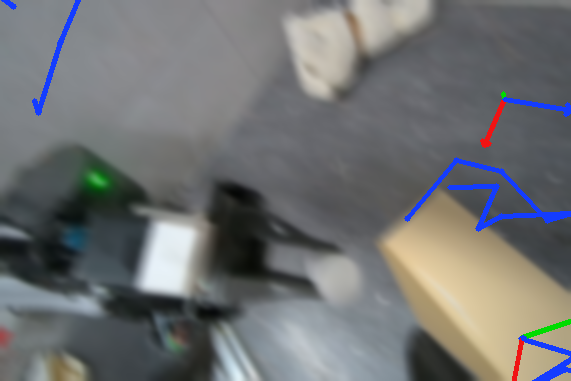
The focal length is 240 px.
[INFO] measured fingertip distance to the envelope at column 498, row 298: 29.1 cm
